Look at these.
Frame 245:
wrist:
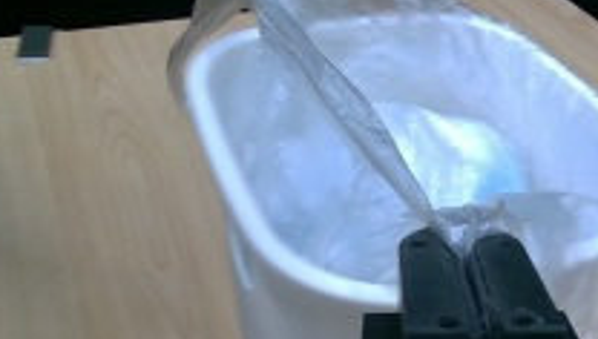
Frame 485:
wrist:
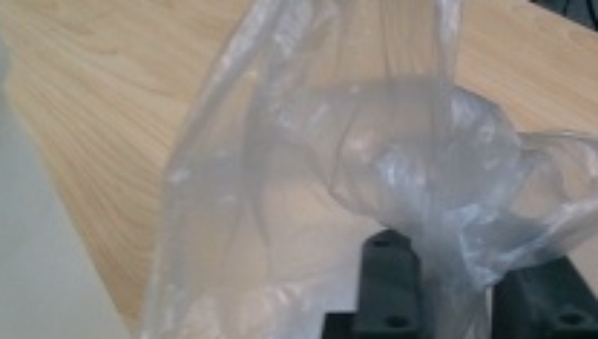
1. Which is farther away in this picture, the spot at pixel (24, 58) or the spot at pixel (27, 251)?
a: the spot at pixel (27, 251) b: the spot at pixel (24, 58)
b
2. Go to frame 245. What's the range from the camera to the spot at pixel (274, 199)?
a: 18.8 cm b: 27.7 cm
a
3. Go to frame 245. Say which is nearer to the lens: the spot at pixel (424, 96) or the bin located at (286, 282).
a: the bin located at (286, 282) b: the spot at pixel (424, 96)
a
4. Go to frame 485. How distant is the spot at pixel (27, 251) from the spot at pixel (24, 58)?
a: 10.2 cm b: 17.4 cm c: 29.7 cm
c
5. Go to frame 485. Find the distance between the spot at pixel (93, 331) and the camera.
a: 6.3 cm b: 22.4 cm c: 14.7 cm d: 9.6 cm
b
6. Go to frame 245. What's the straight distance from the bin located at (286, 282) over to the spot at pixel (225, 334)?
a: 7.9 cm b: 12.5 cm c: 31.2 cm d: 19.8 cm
d
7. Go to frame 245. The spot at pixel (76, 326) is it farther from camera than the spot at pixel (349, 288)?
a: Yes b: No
a
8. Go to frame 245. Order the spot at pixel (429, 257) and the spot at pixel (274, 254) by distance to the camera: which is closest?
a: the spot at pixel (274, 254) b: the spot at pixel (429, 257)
b
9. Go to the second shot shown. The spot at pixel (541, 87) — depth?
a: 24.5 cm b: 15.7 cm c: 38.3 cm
c
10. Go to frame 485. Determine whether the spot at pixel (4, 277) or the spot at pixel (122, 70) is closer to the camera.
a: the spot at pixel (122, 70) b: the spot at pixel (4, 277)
b
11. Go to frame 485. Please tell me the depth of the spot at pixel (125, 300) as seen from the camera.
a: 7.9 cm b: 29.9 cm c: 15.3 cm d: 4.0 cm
b
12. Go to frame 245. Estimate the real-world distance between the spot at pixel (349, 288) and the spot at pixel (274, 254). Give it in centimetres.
1.8 cm.
